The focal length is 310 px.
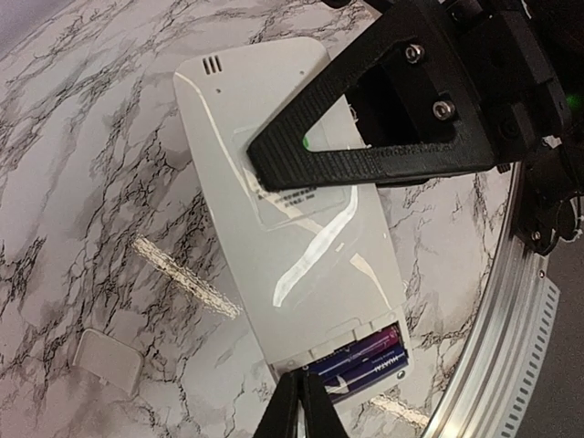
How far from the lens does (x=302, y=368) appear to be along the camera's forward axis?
95mm

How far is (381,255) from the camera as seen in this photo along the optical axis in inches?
3.97

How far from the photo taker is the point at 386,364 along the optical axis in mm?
104

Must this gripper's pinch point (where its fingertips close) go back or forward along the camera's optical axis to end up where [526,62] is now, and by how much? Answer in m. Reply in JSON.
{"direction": "back", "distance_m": 0.025}

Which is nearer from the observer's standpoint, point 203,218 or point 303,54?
point 303,54

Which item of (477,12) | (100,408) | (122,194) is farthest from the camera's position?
(122,194)

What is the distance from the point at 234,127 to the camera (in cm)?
8.7

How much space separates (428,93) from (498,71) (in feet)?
0.09

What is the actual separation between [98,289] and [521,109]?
0.29 m

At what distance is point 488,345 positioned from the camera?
0.25 meters

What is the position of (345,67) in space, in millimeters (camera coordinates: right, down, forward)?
(15, -48, 86)

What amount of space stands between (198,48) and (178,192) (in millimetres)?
188

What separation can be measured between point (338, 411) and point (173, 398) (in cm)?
16.3

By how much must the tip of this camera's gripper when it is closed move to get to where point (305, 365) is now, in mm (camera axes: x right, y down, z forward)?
(1, -7, 2)

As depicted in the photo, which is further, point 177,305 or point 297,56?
point 177,305

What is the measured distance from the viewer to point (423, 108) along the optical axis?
0.306 feet

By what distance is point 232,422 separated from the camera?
201 mm

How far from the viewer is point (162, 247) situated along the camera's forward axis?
0.770 feet

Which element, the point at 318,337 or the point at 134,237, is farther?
the point at 134,237

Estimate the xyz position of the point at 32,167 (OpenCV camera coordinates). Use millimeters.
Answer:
(-273, -60, 232)

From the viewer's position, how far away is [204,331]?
0.723 ft

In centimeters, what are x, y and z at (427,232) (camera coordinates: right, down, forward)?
(12.5, 0.6, 28.0)

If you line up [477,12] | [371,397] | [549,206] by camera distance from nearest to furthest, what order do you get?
[477,12]
[371,397]
[549,206]

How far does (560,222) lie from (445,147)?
368 millimetres

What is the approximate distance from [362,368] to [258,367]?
14.1cm

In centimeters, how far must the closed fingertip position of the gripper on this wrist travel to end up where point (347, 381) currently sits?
1.8

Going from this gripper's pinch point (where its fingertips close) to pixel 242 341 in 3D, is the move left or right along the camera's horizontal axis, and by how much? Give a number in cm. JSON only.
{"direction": "left", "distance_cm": 4.4}
